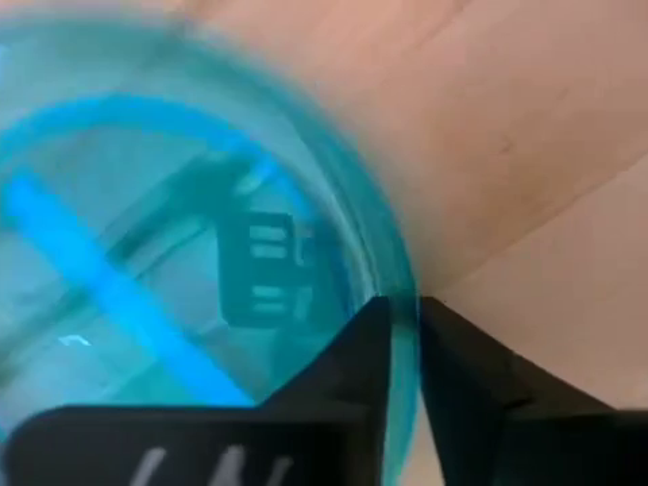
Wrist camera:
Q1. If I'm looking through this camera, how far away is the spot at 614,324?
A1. Approximately 0.090 metres.

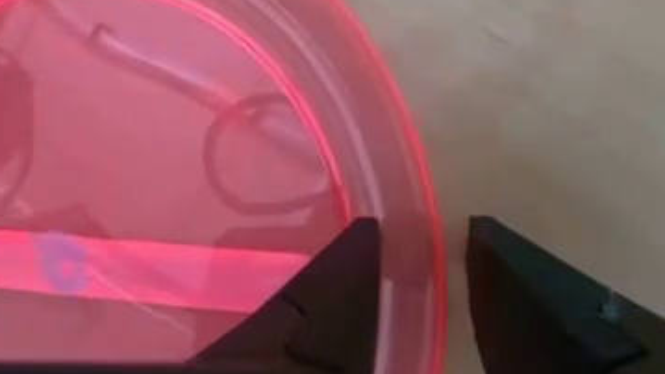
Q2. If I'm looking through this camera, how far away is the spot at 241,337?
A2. Approximately 0.065 metres.

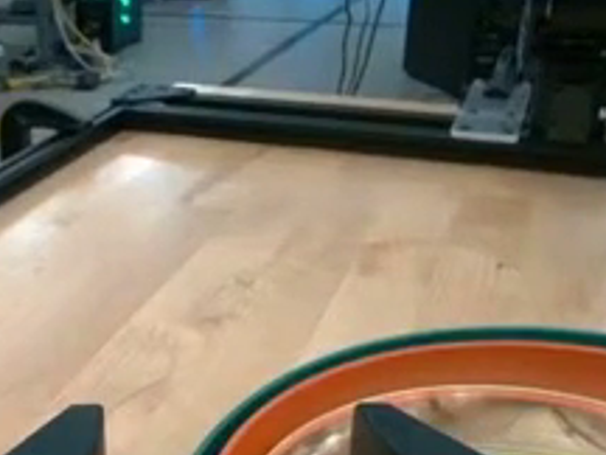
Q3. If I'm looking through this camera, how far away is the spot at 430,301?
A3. Approximately 0.513 metres.

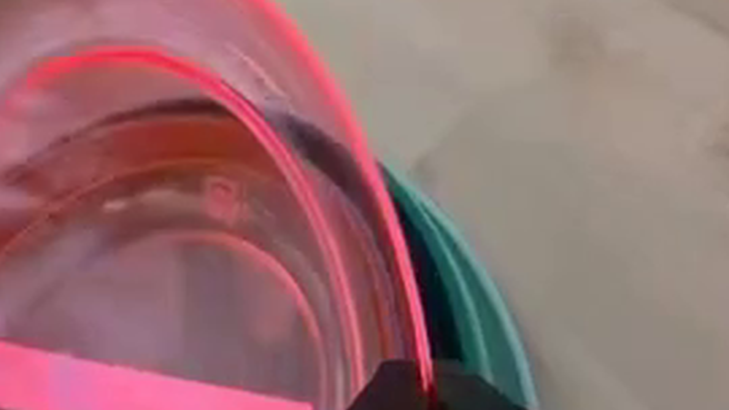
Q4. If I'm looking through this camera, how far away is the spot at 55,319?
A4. Approximately 0.170 metres.

